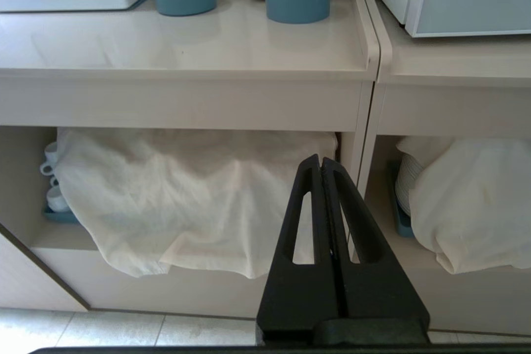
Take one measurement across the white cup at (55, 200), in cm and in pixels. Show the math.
Physical size: about 6.9 cm
Opposite edges: (50, 188), (61, 212)
Apparent size = sqrt((61 - 50)^2 + (212 - 188)^2) = 26 px
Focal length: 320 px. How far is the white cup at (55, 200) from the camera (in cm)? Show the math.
Distance from the camera = focal length * physical size / apparent size = 320 * 6.9 / 26 = 84.9 cm
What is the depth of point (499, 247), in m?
0.741
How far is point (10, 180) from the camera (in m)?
0.774
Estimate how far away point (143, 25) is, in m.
0.571
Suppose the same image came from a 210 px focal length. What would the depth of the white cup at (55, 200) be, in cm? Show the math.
Distance from the camera = focal length * physical size / apparent size = 210 * 6.9 / 26 = 55.7 cm
